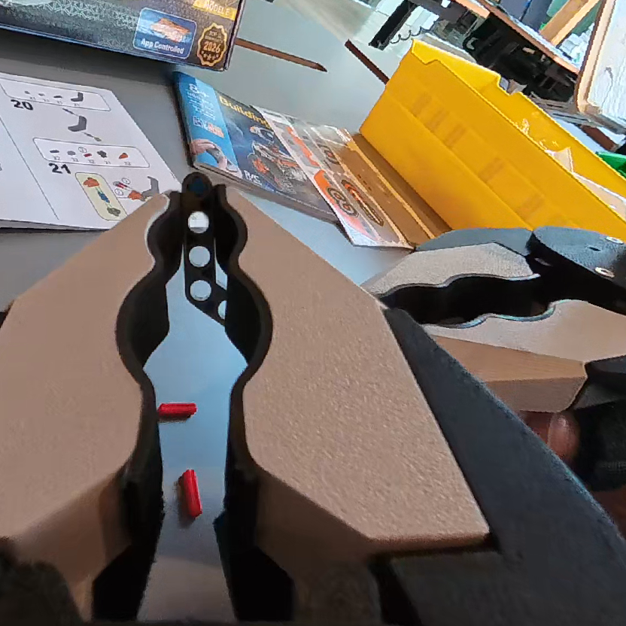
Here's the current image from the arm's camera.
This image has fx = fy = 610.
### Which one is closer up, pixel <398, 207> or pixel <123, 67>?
pixel <123, 67>

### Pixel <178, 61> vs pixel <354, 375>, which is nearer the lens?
pixel <354, 375>

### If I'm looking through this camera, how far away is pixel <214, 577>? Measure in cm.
approximately 20.6 centimeters

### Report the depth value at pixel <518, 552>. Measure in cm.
approximately 7.0 centimeters

